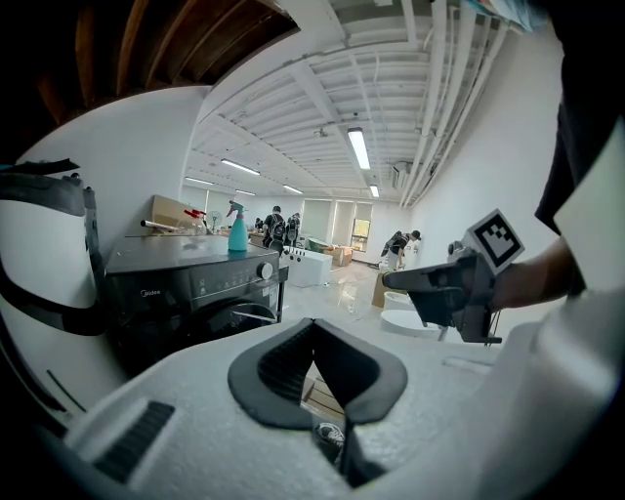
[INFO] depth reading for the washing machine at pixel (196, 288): 0.33 m.
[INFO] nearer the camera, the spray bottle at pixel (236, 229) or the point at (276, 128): The spray bottle at pixel (236, 229).
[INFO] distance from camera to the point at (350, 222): 5.11 m.
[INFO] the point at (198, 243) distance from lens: 0.55 m.
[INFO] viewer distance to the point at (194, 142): 2.41 m.
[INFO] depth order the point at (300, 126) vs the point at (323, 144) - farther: The point at (323, 144).
